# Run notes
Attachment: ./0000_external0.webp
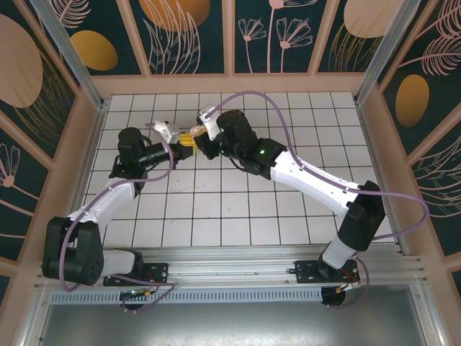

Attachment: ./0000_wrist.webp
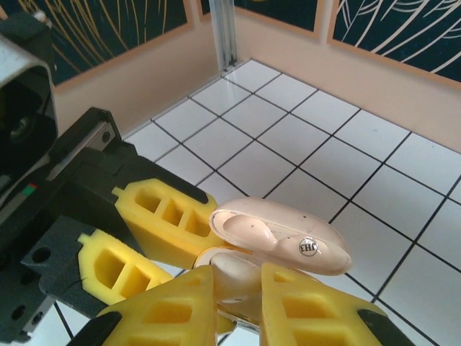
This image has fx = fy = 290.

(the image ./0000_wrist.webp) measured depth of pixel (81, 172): 11cm
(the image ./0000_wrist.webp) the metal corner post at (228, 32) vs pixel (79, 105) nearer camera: pixel (79, 105)
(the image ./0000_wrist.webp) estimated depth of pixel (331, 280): 37cm
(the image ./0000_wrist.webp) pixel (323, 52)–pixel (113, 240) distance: 56cm
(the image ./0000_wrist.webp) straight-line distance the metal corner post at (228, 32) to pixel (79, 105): 38cm
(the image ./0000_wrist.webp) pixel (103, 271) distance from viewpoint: 10cm
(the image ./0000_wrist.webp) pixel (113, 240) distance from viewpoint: 11cm
